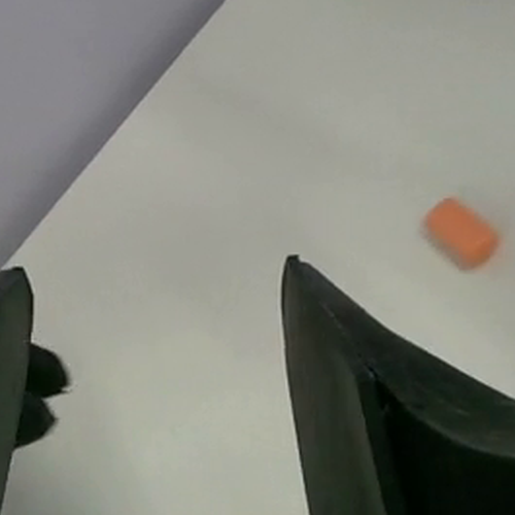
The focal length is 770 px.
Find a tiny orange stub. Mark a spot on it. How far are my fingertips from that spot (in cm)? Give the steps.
Where the fingertips would meet: pixel (155, 282), depth ≈ 14.9 cm
Tiny orange stub: pixel (457, 230), depth ≈ 42.5 cm
Ahead = object depth - fingertip depth = 42.5 - 14.9 = 27.6 cm
Right of the fingertips ≈ 15.7 cm
Down from the fingertips ≈ 0.7 cm
Straight-line distance = √(ahead² + right² + down²) = √(27.6² + 15.7² + 0.7²) = 31.8 cm
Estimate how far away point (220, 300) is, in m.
0.516
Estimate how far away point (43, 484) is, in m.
0.517
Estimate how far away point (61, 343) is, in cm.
57.9
